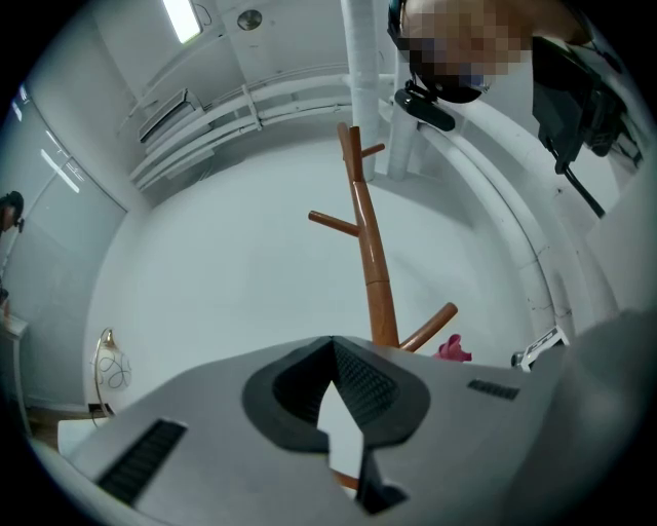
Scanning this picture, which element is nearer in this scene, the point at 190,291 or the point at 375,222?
the point at 375,222

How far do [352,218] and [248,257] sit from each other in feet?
1.821

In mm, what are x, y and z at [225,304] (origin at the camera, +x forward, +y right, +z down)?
(621, -485, 198)

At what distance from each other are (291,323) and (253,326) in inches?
6.55

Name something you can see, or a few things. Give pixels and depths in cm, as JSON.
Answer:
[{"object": "pole", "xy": [369, 256], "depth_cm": 20.7}]

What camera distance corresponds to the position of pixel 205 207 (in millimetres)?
1015

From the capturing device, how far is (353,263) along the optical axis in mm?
639

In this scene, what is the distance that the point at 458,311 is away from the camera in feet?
1.620

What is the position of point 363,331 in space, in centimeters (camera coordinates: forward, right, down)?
(51.5, 11.9, 24.7)

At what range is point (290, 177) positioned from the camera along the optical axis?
992 millimetres

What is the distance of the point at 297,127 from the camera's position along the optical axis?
1.482m

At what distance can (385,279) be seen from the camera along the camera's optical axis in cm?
19.0

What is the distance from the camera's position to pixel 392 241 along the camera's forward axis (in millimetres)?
664

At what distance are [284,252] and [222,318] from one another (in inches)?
16.69

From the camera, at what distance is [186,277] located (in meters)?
0.724

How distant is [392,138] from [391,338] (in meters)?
0.937

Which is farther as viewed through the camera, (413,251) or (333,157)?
(333,157)

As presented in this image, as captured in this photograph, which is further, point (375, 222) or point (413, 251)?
point (413, 251)
